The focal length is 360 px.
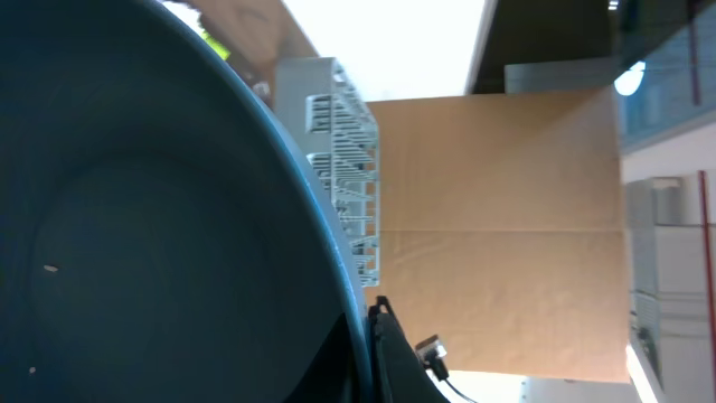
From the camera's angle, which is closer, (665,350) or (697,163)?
(697,163)

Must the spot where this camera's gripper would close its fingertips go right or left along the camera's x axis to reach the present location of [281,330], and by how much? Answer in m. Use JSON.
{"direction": "left", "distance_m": 0.024}

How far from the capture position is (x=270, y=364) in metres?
0.119

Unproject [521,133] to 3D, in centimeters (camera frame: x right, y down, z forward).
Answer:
(47.3, -20.3, 106.4)

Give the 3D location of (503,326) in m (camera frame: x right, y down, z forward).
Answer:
(0.413, 0.356, 1.044)

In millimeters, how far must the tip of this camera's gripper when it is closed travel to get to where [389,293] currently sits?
1053

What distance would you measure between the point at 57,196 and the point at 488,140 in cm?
108.9

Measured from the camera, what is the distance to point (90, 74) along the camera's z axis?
107mm

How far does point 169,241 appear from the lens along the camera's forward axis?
0.124m

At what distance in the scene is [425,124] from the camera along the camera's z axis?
112.9cm

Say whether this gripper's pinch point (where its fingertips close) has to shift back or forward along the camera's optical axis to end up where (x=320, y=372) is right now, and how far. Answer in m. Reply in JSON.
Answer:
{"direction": "back", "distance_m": 0.033}

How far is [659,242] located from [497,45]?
260.5cm

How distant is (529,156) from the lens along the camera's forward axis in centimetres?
105.6

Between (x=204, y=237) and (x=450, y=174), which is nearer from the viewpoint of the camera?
(x=204, y=237)

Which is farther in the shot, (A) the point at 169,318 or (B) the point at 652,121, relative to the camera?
(B) the point at 652,121

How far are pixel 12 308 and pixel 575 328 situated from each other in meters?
1.174

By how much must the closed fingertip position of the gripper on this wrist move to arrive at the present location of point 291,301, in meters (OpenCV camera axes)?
(-0.020, -0.003, 0.016)

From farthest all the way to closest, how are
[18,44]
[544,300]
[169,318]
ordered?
[544,300] → [169,318] → [18,44]

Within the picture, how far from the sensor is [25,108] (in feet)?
0.375

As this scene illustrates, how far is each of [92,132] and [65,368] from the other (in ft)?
0.302

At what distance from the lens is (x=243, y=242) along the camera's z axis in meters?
0.118

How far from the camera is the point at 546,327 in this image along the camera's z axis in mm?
1019

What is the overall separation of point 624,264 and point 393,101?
809mm

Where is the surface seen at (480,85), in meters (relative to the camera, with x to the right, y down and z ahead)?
(0.375, -0.367, 1.136)

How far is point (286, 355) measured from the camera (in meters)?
0.115

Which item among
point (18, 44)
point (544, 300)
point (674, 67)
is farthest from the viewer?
point (674, 67)
